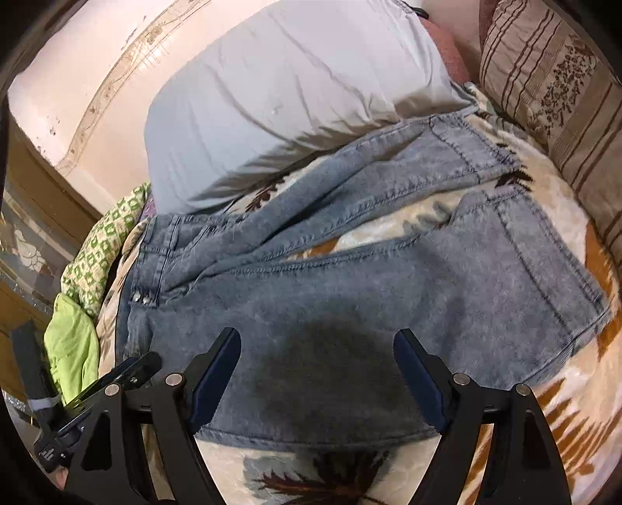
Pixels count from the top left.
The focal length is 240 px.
From where the picture was taken, pixel (313, 329) is about 8.0 in away.
From where the picture was taken, pixel (300, 270) is about 9.7 in away.
From where the picture was taken, pixel (215, 88) is about 13.2 in away.
From where the picture was taken, pixel (272, 160) is about 15.0 in away.
From where the picture was taken, pixel (467, 370) is about 5.0 in away.
From where the picture was taken, pixel (222, 147) is about 14.4 in away.
Pixel (189, 216) has a depth from the camera of 17.0 in.
